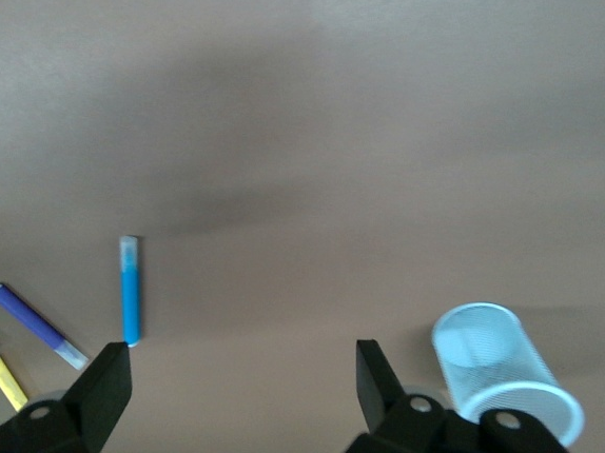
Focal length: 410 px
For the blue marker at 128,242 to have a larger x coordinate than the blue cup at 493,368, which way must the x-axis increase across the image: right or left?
left
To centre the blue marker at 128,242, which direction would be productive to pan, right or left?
left
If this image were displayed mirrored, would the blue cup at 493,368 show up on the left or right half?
left
